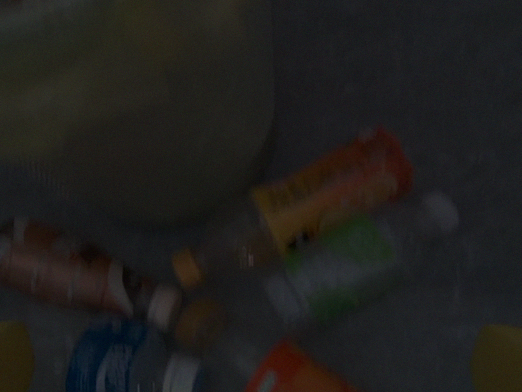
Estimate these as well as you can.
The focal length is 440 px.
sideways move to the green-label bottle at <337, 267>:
right by 6cm
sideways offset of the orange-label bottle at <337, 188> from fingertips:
right by 7cm
